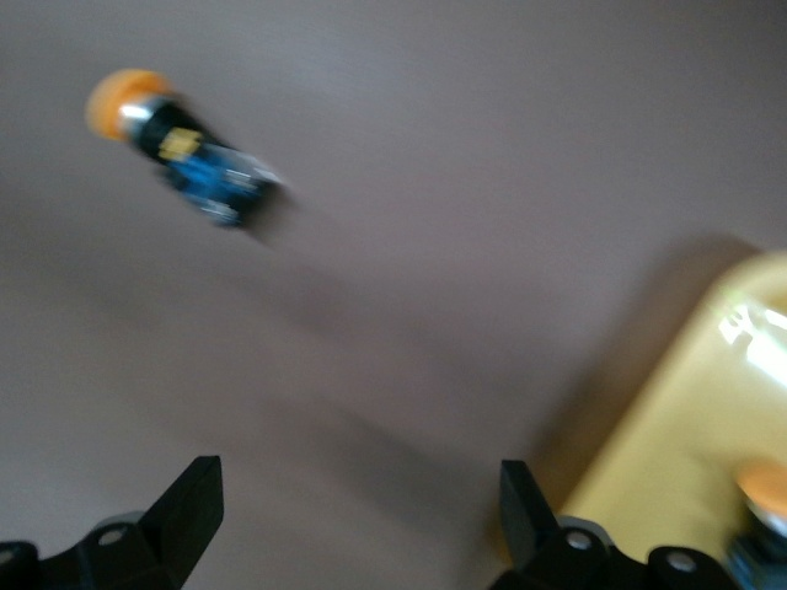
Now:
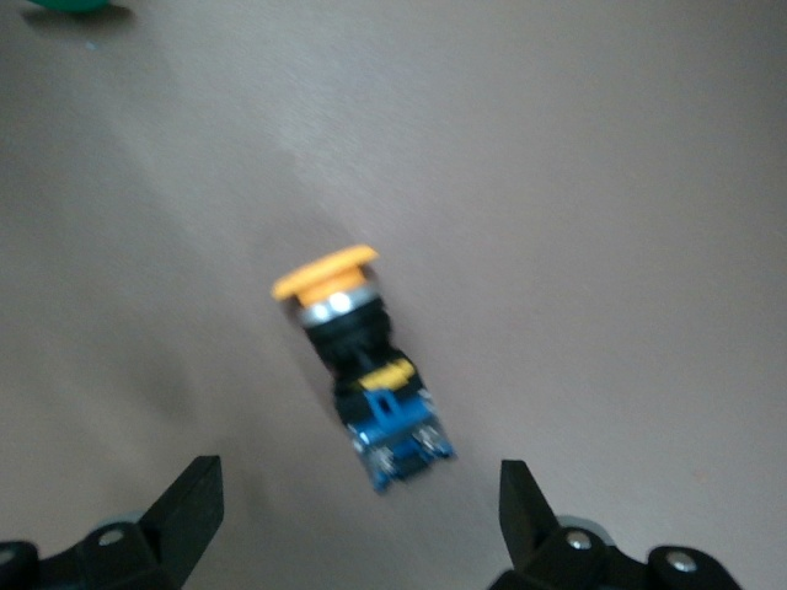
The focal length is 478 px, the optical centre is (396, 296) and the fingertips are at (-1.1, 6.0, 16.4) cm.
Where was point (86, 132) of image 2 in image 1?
out of view
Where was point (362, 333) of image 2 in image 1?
[164, 127]
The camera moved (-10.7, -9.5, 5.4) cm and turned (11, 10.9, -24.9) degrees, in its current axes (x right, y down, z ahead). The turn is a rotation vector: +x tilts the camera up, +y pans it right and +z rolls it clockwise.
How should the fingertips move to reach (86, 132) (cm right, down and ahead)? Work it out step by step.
In image 1: out of view, so can't triangulate
Depth ≈ 17.1 cm
Right of the camera ≈ -11.2 cm
Down from the camera ≈ -6.0 cm
From the fingertips = (right, down, depth) - fingertips = (-11.2, -6.0, 17.1) - (-1.1, 6.0, 16.4) = (-10.1, -12.0, 0.7) cm
If I closed now, would that point be between the fingertips? no
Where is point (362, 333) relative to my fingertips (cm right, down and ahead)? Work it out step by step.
In image 1: (164, 127)
Lens distortion: small
Without the rotation = (164, 127) rotated by (-11, -10.9, 24.9) degrees = (144, 109)
Parallax in y = 109 - 333 = -224 px
Pixels from centre = 109 - 296 = -187 px
Depth = (focal length * move down - pixels from centre * move ahead) / parallax = (478 * (-9.5) - (-187) * 5.4) / (-224) = (-4541 - (-1009.8)) / (-224) = -3531.2 / (-224) = 15.8 cm
Right of the camera = (x - centre x) * depth / focal length = (362 - 396) * 15.8 / 478 = -1.1 cm
Down from the camera = (y - centre y) * depth / focal length = (333 - 296) * 15.8 / 478 = 1.2 cm
From the fingertips = (right, down, depth) - fingertips = (-1.1, 1.2, 15.8) - (-1.1, 6.0, 16.4) = (0.0, -4.8, -0.6) cm
If I closed now, would that point be between the fingertips? no
